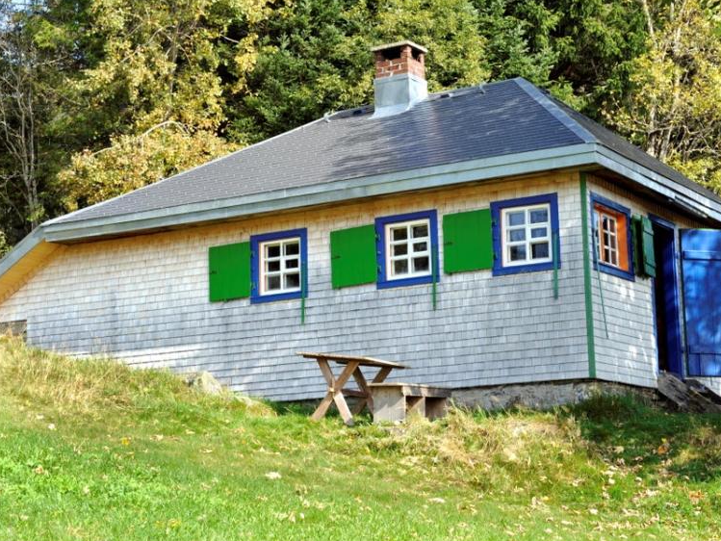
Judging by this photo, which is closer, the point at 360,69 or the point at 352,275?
the point at 352,275

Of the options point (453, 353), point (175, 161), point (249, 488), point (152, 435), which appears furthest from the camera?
point (175, 161)

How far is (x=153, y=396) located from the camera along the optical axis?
16810mm

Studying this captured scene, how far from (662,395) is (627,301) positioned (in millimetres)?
1477

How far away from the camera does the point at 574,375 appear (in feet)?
54.3

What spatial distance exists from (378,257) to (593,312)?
135 inches

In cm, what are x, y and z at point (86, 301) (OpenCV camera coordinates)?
(-465, 53, 2101)

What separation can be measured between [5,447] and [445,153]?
28.5 ft

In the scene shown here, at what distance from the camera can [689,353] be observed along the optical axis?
1920cm

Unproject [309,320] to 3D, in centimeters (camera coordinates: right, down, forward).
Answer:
(-78, 76, 1887)

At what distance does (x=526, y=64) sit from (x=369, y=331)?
15457mm

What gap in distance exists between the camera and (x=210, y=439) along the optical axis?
1466 centimetres

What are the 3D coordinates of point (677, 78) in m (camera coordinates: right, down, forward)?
(7.68, -4.66, 29.62)

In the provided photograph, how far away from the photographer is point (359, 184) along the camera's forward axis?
1792 cm

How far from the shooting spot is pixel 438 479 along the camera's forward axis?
13.5m

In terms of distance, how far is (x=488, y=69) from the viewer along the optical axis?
31383 mm

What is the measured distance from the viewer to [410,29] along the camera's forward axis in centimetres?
3090

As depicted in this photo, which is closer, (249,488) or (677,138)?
(249,488)

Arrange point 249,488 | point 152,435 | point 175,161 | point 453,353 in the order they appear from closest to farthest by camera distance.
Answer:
1. point 249,488
2. point 152,435
3. point 453,353
4. point 175,161

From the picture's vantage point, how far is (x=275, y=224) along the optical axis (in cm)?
1945

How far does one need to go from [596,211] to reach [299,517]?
28.5 feet

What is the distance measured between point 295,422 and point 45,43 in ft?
63.5

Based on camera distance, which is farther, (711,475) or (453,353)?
(453,353)
